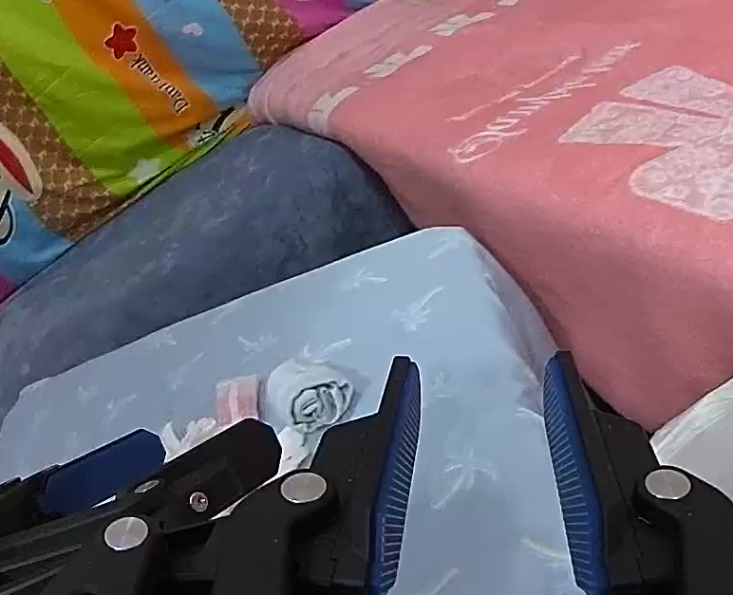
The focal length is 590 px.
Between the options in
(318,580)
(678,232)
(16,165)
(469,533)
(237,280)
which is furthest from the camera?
(16,165)

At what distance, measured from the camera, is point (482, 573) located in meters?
0.306

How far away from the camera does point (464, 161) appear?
584 millimetres

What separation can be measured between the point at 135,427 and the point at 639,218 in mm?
502

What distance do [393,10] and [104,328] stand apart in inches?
33.61

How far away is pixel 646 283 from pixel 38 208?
103.4 centimetres

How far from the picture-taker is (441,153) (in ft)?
2.031

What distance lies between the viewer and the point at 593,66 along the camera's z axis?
2.029ft

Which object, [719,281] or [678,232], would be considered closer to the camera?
[719,281]

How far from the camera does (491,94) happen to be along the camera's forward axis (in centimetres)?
66.6

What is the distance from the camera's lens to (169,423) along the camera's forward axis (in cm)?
48.5

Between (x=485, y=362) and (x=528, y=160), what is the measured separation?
0.206 m

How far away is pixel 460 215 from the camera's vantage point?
2.056ft

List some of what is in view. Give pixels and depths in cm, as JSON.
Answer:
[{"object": "wad", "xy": [315, 399], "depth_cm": 42.7}]

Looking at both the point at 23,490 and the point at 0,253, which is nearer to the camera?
the point at 23,490

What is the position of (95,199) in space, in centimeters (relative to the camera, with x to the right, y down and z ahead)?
(-53.8, -17.3, 105.5)

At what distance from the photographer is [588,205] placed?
443 mm

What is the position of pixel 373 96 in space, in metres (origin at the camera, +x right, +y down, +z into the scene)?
(0.005, -0.286, 0.809)
